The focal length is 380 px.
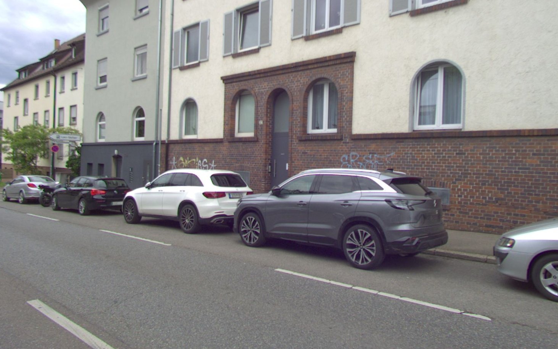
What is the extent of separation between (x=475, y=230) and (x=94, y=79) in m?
22.0

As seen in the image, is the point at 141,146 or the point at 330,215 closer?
the point at 330,215

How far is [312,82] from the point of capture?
1221cm

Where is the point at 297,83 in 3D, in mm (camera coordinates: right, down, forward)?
(618, -2922, 12506)

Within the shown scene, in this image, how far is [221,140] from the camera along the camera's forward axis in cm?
1494

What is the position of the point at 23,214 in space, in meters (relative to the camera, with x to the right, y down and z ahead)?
(-9.27, 1.42, 13.83)

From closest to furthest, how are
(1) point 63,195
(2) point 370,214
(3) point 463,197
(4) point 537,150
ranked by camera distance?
(2) point 370,214 → (4) point 537,150 → (3) point 463,197 → (1) point 63,195

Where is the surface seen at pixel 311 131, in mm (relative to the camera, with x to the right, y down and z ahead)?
(1067, -1361, 12506)

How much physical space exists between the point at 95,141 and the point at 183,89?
9.17 metres

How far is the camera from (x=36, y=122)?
38.6 metres

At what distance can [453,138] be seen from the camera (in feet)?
30.7

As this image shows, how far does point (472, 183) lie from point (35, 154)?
37143 mm

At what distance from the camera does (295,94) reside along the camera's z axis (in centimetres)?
1265

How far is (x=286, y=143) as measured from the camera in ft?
43.5

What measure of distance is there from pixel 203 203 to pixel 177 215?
1011mm

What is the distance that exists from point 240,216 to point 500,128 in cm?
621

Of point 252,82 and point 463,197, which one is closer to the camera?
point 463,197

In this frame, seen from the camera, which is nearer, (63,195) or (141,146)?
(63,195)

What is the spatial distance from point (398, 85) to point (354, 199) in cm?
524

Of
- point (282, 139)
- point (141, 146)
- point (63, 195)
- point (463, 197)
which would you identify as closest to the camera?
point (463, 197)

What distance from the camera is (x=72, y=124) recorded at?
106 ft

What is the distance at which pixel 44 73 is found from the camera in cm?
3666

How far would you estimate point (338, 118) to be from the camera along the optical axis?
12268 millimetres
